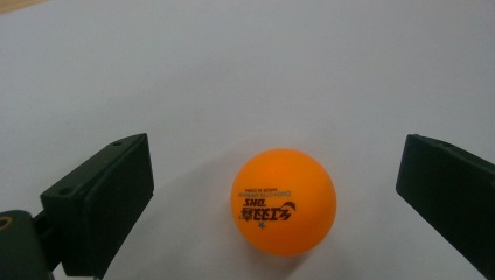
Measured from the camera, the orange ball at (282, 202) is 8 centimeters away.
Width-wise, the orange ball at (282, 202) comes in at 4 centimeters.
